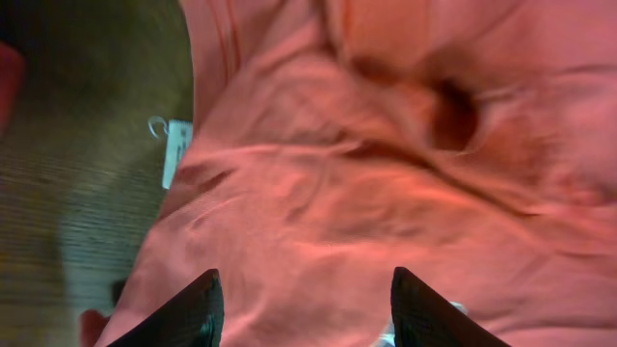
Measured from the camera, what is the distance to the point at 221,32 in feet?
0.475

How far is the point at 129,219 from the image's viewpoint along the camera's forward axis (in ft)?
0.486

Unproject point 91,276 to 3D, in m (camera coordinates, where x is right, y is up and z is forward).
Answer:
(-0.104, -0.048, 0.147)

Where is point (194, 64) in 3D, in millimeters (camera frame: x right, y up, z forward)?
(-54, 51, 145)

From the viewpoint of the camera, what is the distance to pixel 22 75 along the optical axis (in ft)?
0.429

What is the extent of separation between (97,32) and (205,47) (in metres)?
0.045

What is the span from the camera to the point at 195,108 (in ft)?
0.485

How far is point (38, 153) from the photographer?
136 mm

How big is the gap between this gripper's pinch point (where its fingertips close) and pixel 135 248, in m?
0.100

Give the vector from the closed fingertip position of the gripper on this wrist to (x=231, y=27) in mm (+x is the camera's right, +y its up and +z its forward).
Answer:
(-36, 102, 50)

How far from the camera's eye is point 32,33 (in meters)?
0.130

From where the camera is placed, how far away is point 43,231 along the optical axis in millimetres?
141

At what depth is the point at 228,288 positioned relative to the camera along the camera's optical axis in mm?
146

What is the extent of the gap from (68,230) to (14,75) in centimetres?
6.9

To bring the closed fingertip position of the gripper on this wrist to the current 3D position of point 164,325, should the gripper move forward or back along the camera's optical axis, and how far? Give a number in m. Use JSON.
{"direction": "back", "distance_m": 0.033}

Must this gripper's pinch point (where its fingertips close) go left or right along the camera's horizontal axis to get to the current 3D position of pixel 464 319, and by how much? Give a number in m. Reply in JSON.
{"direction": "right", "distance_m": 0.032}

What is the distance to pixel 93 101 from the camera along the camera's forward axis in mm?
138

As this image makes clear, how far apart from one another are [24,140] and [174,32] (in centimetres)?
8.0

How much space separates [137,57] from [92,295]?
114mm

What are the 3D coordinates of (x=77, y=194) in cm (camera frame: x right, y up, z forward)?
(-10.6, -0.9, 14.2)

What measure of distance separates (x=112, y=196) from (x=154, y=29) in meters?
0.079

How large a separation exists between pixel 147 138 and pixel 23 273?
82 mm
